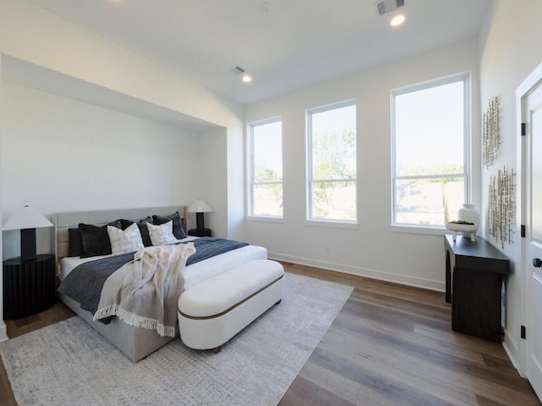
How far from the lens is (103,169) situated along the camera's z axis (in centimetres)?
367

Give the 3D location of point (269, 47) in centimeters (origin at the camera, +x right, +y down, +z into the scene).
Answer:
(-3, -211, 316)

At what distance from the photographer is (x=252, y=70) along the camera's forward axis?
3709mm

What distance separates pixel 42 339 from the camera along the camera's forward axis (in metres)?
2.17

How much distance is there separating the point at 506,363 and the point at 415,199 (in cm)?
210

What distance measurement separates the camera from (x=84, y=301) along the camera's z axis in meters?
2.17

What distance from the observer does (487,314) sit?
2.17 m

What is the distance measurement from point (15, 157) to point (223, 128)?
3057mm

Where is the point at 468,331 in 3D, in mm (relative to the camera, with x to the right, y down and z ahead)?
(1871, 1223, 2244)

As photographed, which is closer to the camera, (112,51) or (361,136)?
(112,51)

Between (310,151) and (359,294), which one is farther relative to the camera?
(310,151)

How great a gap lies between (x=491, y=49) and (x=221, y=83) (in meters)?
3.59

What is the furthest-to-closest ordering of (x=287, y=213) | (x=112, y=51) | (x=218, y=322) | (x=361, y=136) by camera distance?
(x=287, y=213), (x=361, y=136), (x=112, y=51), (x=218, y=322)

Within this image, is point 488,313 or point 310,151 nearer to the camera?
point 488,313

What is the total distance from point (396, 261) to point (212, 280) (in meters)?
2.79

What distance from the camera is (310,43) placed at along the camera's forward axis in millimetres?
3066

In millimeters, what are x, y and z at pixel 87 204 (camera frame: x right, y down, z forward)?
(-2786, 22, 3488)

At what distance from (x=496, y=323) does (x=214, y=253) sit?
2.93 metres

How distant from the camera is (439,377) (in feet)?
5.75

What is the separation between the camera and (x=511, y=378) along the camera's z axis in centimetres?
173

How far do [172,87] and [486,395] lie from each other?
190 inches

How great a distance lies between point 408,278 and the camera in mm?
3475

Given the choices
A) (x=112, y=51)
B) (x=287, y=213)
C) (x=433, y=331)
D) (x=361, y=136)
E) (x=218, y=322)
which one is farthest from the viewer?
(x=287, y=213)
